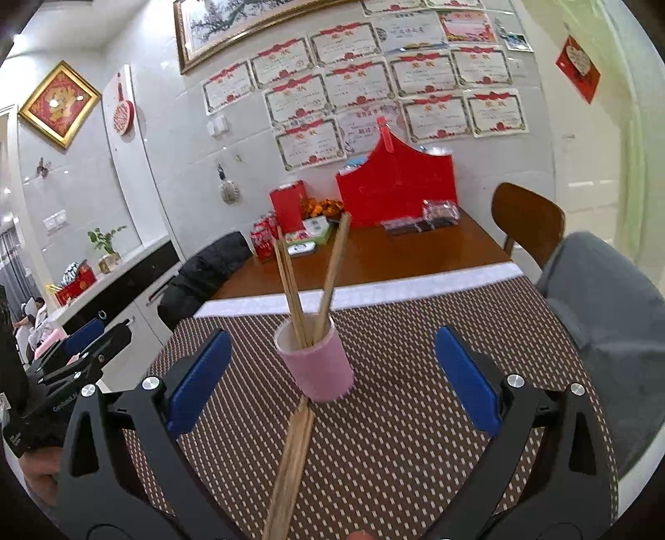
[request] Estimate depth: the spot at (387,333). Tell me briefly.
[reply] The camera is separated from the spot at (387,333) by 409 millimeters.
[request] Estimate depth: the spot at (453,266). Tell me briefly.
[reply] The camera is separated from the spot at (453,266) by 531 millimeters.
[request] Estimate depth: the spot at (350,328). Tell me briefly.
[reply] The camera is separated from the spot at (350,328) by 450 millimeters.
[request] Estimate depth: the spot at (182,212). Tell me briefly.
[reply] The camera is separated from the spot at (182,212) by 1272 millimeters.
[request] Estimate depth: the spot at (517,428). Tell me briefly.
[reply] The camera is separated from the spot at (517,428) by 43 millimeters.
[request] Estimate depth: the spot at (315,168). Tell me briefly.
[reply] The camera is separated from the spot at (315,168) by 1034 millimeters.
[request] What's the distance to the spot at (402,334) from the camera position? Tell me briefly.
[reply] In camera coordinates, the spot at (402,334) has a depth of 399 millimeters.
